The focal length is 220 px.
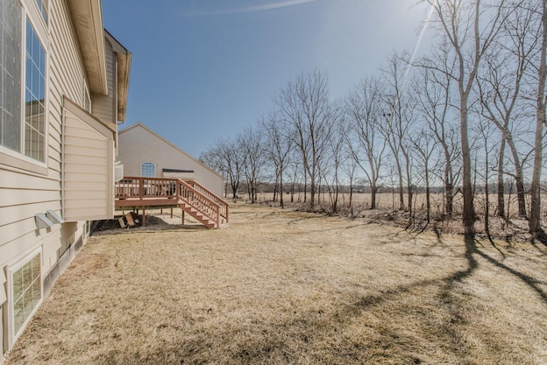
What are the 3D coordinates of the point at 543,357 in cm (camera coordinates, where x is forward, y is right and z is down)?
(206, 250, 163)

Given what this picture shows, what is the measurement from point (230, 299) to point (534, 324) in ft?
12.1

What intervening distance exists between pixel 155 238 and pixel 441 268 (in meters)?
7.27

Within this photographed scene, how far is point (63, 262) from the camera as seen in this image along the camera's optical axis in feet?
11.8

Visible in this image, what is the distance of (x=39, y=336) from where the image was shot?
2133 millimetres

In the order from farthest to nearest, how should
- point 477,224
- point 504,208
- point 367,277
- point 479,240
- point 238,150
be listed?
point 238,150 → point 504,208 → point 477,224 → point 479,240 → point 367,277

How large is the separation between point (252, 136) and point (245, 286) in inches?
1178

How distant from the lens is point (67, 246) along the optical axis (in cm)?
392

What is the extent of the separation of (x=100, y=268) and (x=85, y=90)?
4925 mm

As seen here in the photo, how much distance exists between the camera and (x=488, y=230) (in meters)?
7.60

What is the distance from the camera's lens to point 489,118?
9317mm

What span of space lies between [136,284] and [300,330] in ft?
8.91

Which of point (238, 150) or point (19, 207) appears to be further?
point (238, 150)

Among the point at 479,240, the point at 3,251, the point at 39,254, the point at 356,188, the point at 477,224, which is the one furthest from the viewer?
the point at 356,188

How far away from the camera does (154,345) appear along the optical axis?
6.78ft

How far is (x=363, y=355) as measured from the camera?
2.00 meters

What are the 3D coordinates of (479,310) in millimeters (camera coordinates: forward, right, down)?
(2860, 2656, 1656)

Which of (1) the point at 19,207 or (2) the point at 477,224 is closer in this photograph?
(1) the point at 19,207

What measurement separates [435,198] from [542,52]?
687 cm

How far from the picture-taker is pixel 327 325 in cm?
244

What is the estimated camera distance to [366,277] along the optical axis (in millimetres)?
3870

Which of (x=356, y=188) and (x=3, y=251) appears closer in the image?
(x=3, y=251)

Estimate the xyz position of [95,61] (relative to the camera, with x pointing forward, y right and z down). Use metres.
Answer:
(5.63, -4.66, -3.15)
